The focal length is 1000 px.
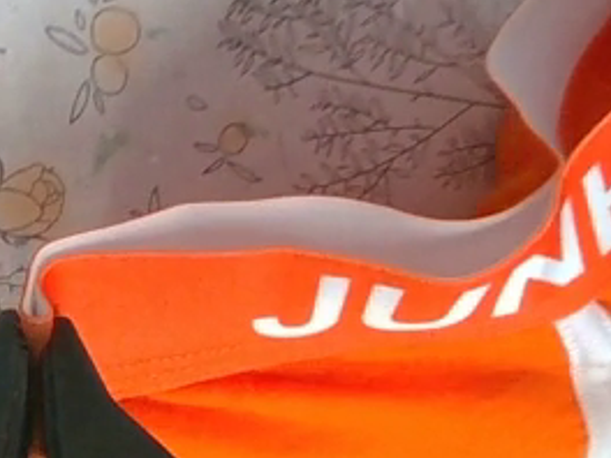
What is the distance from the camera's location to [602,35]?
0.209 meters

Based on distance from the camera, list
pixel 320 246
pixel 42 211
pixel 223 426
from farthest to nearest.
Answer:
pixel 42 211 → pixel 223 426 → pixel 320 246

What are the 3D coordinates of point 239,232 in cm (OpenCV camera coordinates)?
(-1.0, 0.1, 15.0)

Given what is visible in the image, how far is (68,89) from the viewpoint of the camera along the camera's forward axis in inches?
8.57

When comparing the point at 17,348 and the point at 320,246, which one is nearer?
the point at 17,348

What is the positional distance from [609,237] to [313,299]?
0.162 ft

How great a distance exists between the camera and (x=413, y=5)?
28.3 cm

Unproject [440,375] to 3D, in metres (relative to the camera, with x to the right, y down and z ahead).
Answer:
(0.023, 0.026, 0.188)

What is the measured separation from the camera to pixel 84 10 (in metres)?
0.217

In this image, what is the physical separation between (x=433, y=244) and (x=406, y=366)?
0.036 meters

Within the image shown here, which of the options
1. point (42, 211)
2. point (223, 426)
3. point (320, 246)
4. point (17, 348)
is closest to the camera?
point (17, 348)

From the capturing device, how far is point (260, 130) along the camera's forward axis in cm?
25.6

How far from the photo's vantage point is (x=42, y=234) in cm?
21.9

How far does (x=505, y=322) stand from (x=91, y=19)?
0.112 m

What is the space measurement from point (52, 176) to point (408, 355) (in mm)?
88

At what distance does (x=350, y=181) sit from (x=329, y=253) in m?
0.128

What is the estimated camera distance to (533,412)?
20.1cm

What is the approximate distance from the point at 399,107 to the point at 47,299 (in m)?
0.160

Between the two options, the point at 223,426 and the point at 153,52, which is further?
the point at 153,52

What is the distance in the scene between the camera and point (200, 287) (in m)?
0.150

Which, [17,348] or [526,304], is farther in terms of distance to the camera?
[526,304]

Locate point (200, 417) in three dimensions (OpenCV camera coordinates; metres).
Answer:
(-0.018, 0.032, 0.171)

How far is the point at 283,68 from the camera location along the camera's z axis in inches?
10.11
